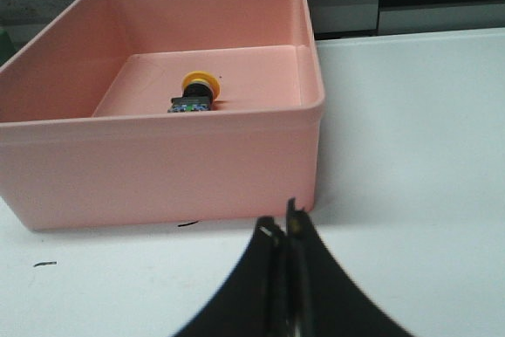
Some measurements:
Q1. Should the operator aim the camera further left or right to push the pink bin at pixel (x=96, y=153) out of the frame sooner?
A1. right

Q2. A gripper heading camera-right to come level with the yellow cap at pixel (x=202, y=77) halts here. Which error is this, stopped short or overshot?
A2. overshot

